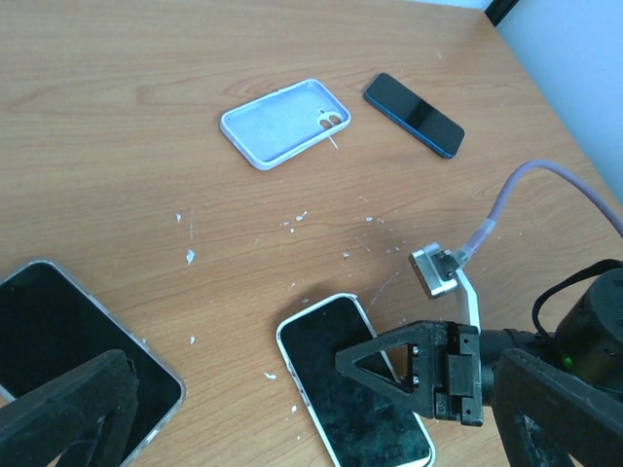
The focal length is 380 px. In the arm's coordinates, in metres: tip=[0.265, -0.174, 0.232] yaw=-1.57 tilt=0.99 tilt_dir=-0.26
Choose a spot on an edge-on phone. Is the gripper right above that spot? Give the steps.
Edge-on phone: at (54, 328)
Where the gripper would land: (202, 421)
Offset right in the picture ~ -0.110 m
Offset up in the picture ~ 0.055 m
Picture right, in the arm's axes = (cos(yaw), sin(yaw)) = (cos(-1.57), sin(-1.57)) = (0.001, -1.000)
Picture up, in the arm's axes = (-sin(yaw), cos(yaw)) = (1.000, 0.001)
Move = offset right * picture right + offset up * picture up = -0.110 * (0.001, -1.000) + 0.055 * (1.000, 0.001) = (0.055, 0.110) m
Target = tip + move = (0.265, -0.174) + (0.055, 0.110) = (0.320, -0.064) m
Distance to move = sqrt(0.055**2 + 0.110**2) = 0.123 m
Lined up (within 0.02 m)? 0.123 >= 0.02, so no
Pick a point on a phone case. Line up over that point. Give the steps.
Phone case: at (271, 128)
Where the gripper would land: (202, 421)
Offset right in the picture ~ 0.033 m
Offset up in the picture ~ 0.290 m
Picture right, in the arm's axes = (cos(yaw), sin(yaw)) = (cos(-1.57), sin(-1.57)) = (0.001, -1.000)
Picture up, in the arm's axes = (-sin(yaw), cos(yaw)) = (1.000, 0.001)
Move = offset right * picture right + offset up * picture up = 0.033 * (0.001, -1.000) + 0.290 * (1.000, 0.001) = (0.290, -0.033) m
Target = tip + move = (0.265, -0.174) + (0.290, -0.033) = (0.555, -0.207) m
Distance to move = sqrt(0.290**2 + (-0.033)**2) = 0.292 m
Already lined up (within 0.02 m)? 0.292 >= 0.02, so no
